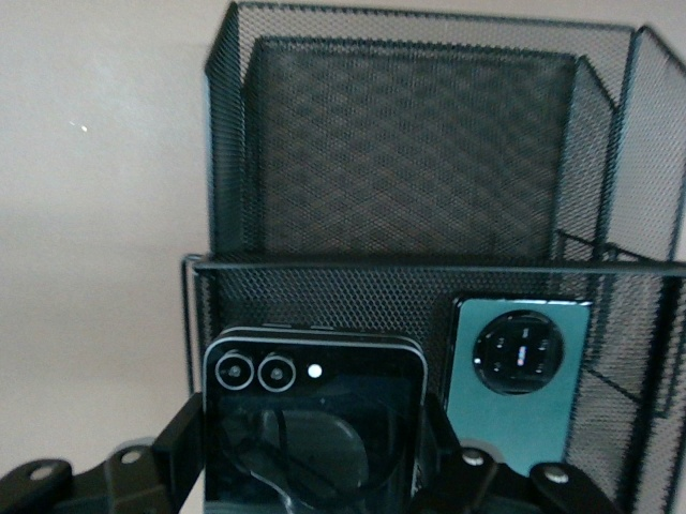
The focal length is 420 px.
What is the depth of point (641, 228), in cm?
24.0
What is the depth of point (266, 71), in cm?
30.2
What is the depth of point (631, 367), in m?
0.239
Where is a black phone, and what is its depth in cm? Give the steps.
Location: (313, 407)
Edges: (205, 418), (418, 420)
Span in pixels = sqrt((418 - 205)^2 + (420 - 418)^2) = 213 px
Actual span: about 7.3 cm
Depth = focal length * actual span / span in pixels = 420 * 7.3 / 213 = 14.4 cm
